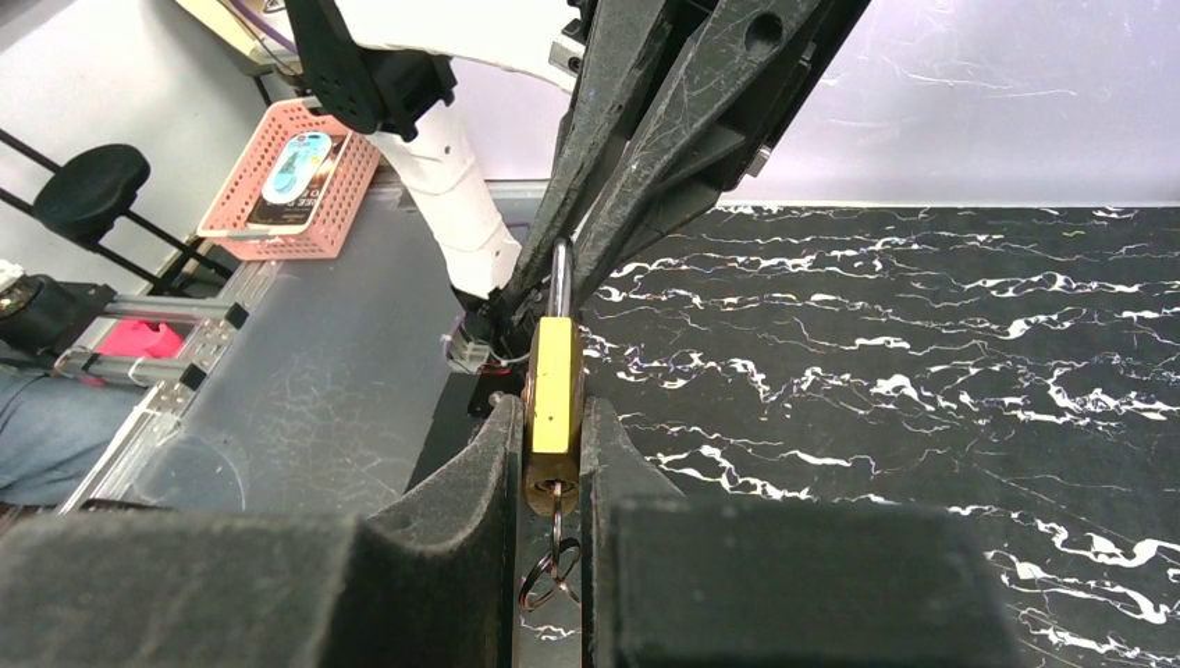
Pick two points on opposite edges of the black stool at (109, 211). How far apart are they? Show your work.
True size ≈ 29.6 cm
Opposite edges: (89, 249), (142, 154)
Size in pixels = √((142 - 89)² + (249 - 154)²) = 109 px
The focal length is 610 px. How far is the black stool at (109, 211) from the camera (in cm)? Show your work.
Depth = focal length · true size / size in pixels = 610 · 29.6 / 109 = 165.7 cm
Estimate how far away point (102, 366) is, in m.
0.882
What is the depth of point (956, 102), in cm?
66.1
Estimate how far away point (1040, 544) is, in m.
0.486
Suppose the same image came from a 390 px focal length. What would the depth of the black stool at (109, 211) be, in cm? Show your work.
Depth = focal length · true size / size in pixels = 390 · 29.6 / 109 = 105.9 cm
